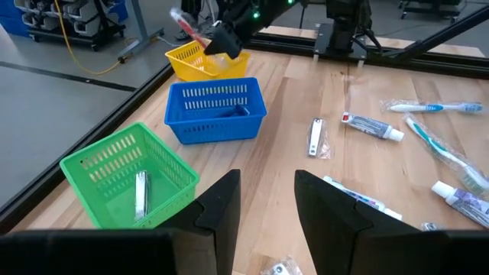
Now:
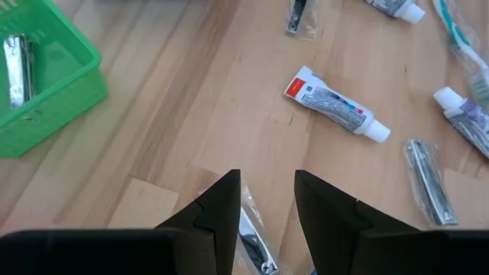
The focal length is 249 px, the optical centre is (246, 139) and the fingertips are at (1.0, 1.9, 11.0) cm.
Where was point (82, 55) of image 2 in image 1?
[180, 181]
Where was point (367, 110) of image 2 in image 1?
[378, 201]
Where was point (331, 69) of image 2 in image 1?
[346, 176]
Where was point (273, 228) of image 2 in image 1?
out of view
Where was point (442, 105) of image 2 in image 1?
[441, 195]
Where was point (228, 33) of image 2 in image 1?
[269, 158]
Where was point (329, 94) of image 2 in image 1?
[347, 192]
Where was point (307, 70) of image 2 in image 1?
[328, 178]
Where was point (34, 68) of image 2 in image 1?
[149, 191]
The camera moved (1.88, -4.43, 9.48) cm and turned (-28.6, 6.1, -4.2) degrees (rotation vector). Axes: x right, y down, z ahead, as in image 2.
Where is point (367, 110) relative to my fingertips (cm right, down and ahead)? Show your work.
In image 1: (378, 201)
Lens distortion: small, but the parallax is too slight for a reliable depth
Depth ≈ 22.4 cm
Right of the camera = (x − centre x) × depth ÷ focal length = (367 − 246) × 22.4 ÷ 249 = 10.9 cm
Down from the camera = (y − centre y) × depth ÷ focal length = (110 − 139) × 22.4 ÷ 249 = -2.6 cm
From the fingertips = (right, down, depth) − fingertips = (10.9, -2.6, 22.4) − (1.0, 1.9, 11.0) = (9.9, -4.5, 11.4) cm
Between the fingers? no
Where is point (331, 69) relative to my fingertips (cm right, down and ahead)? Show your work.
In image 1: (346, 176)
Lens distortion: small, but the parallax is too slight for a reliable depth
Depth ≈ 25.8 cm
Right of the camera ≈ 8.9 cm
Down from the camera ≈ -7.4 cm
From the fingertips = (right, down, depth) − fingertips = (8.9, -7.4, 25.8) − (1.0, 1.9, 11.0) = (7.9, -9.3, 14.8) cm
Between the fingers? no
